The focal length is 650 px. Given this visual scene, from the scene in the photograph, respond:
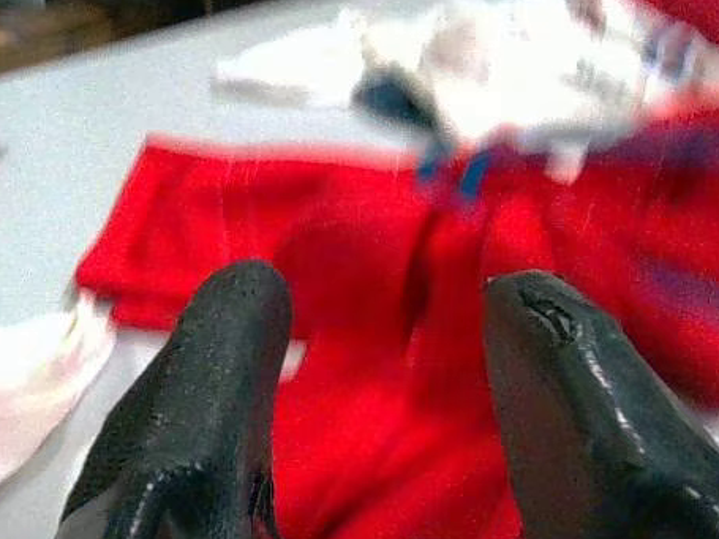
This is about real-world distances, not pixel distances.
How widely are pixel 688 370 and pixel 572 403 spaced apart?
0.597ft

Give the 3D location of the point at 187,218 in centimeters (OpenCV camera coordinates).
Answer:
(-8.0, -2.3, 29.6)

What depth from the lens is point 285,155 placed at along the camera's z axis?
12.87 inches

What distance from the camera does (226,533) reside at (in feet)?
0.214

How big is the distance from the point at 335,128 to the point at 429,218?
8.44 inches

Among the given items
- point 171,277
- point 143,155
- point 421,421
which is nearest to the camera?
point 421,421

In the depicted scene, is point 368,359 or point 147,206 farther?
point 147,206

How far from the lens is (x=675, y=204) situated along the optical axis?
268 mm

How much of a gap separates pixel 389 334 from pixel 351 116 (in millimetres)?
253

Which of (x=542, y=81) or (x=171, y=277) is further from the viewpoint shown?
(x=542, y=81)

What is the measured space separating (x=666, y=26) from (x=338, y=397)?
0.426m

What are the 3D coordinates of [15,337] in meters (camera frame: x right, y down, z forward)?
(-0.117, 0.023, 0.215)

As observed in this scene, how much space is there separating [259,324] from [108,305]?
210mm

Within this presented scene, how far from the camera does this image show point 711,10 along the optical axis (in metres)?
0.472

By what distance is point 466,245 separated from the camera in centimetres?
22.4

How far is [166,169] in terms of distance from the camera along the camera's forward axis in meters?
0.344

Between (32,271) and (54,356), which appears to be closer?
(54,356)

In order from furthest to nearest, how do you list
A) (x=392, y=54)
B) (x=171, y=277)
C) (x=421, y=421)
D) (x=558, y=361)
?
(x=392, y=54) > (x=171, y=277) > (x=421, y=421) > (x=558, y=361)

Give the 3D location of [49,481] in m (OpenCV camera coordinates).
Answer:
(-0.099, 0.067, 0.204)

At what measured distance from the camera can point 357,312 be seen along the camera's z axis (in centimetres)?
23.4

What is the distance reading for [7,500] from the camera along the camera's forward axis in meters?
0.197

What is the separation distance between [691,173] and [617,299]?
76 millimetres

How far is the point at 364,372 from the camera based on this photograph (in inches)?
8.79
